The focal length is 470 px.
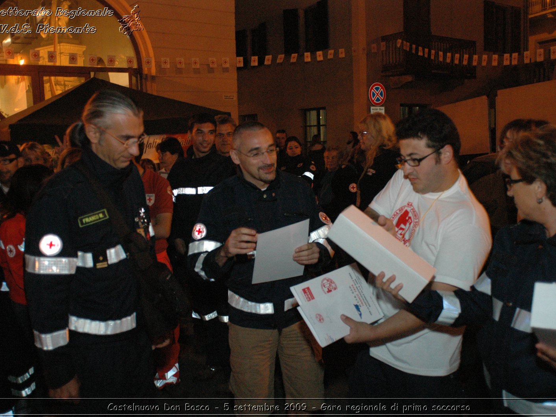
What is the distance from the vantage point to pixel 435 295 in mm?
2126

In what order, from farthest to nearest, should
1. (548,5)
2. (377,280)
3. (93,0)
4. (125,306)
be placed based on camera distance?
(548,5) → (93,0) → (125,306) → (377,280)

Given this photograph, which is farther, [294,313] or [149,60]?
[149,60]

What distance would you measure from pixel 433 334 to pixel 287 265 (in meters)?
0.92

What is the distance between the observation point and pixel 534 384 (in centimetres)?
190

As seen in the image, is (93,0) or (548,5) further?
(548,5)

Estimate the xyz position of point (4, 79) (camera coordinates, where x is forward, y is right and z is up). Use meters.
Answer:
(10.26, -5.82, 2.75)

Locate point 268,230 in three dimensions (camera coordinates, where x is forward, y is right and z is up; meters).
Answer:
(3.05, -0.06, -0.14)

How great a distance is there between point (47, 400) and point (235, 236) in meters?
3.03

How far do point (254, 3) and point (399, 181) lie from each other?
21211mm

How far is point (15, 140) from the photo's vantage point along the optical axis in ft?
22.7

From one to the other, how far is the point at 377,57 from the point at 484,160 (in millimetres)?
14395

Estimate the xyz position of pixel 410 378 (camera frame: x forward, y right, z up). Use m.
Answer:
(2.48, 0.70, -0.89)

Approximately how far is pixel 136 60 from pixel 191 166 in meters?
7.51

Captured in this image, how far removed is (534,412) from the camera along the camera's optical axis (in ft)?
6.41

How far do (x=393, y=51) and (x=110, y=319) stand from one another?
700 inches

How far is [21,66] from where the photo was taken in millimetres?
10341

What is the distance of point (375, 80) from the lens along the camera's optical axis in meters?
18.4

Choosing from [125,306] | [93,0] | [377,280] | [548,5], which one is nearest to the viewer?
[377,280]

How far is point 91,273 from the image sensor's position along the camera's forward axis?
8.06ft

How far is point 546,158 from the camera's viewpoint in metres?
1.90

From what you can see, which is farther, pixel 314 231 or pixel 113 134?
pixel 314 231

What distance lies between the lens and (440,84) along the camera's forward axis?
2013 cm
